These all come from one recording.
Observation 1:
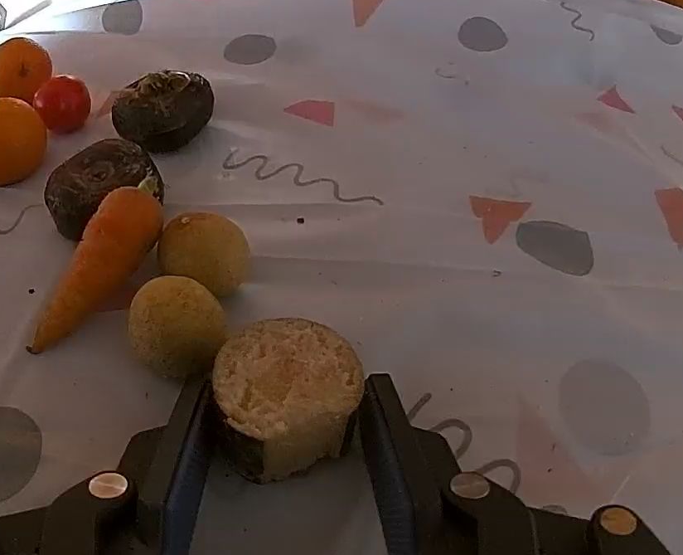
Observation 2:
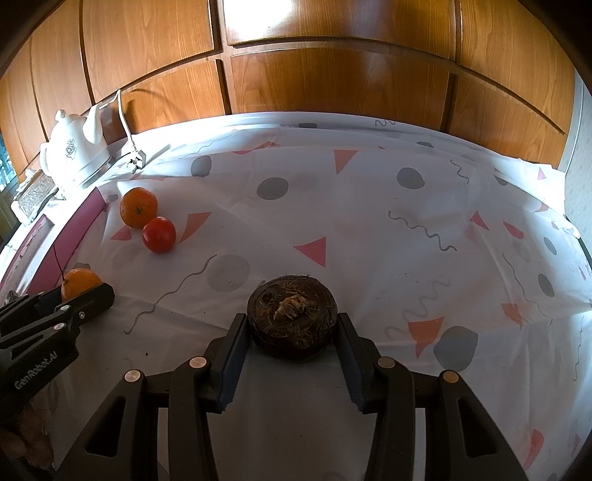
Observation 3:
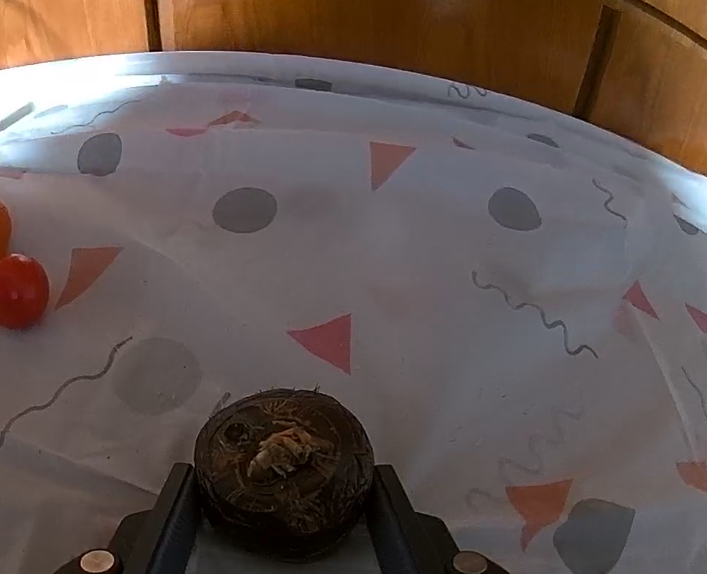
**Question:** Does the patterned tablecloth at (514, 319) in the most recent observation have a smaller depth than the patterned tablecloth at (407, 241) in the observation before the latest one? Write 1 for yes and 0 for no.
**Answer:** 0

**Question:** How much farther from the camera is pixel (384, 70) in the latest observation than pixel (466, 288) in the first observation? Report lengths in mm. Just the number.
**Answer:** 192

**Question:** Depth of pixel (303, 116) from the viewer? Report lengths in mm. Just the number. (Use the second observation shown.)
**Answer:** 319

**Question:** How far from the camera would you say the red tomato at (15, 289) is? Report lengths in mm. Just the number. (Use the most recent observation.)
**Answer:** 135

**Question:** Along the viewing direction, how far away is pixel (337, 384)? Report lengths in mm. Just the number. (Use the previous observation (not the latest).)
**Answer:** 102

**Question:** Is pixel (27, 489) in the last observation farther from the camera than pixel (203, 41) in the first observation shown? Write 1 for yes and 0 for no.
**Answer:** 0

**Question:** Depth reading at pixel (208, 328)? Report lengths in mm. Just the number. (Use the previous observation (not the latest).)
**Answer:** 126

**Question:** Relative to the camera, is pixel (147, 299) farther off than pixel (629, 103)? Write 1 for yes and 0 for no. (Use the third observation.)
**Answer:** 0

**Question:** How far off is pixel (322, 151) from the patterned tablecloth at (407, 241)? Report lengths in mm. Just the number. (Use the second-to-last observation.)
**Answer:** 130

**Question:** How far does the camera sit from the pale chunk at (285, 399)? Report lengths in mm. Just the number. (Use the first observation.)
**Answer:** 103

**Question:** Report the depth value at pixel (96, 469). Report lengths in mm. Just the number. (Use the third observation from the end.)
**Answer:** 107

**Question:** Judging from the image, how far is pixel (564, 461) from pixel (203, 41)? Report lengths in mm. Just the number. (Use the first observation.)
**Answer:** 286

